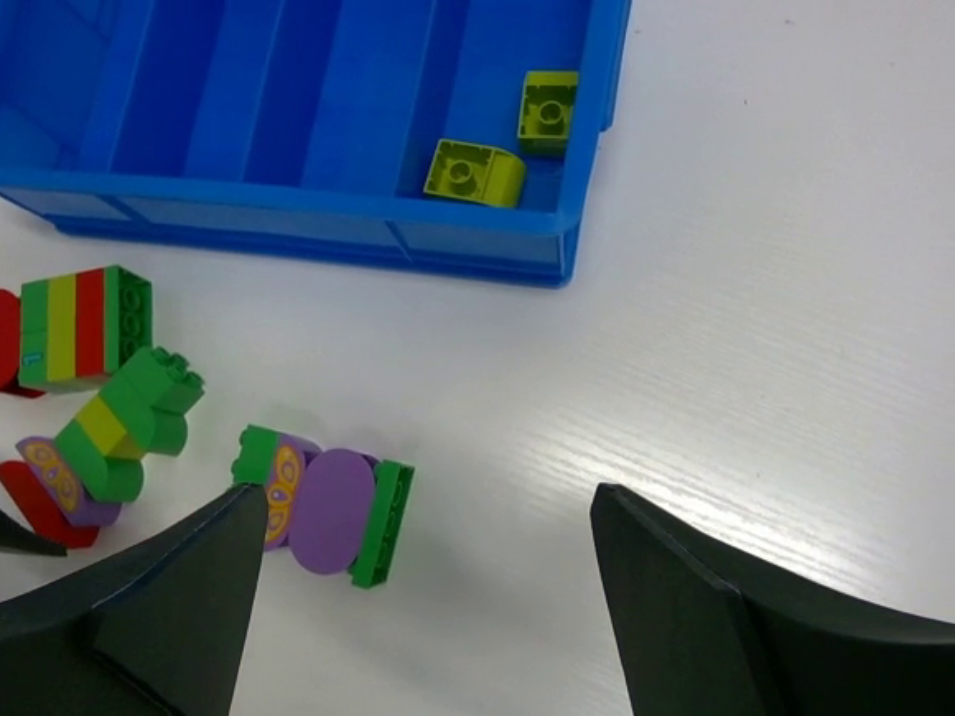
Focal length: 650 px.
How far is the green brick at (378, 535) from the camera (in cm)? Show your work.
Real size ~ 6.3 cm
Edge pixels: (365, 588), (397, 462)
Apparent size = sqrt((397 - 365)**2 + (588 - 462)**2) = 130 px
Distance = focal length * real size / apparent size = 650 * 6.3 / 130 = 31.5 cm
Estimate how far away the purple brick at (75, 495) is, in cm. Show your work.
Real size ~ 6.8 cm
Edge pixels: (19, 442), (108, 526)
Apparent size = sqrt((108 - 19)**2 + (526 - 442)**2) = 122 px
Distance = focal length * real size / apparent size = 650 * 6.8 / 122 = 36.2 cm
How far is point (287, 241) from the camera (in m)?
0.365
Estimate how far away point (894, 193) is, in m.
0.320
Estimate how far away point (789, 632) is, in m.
0.068
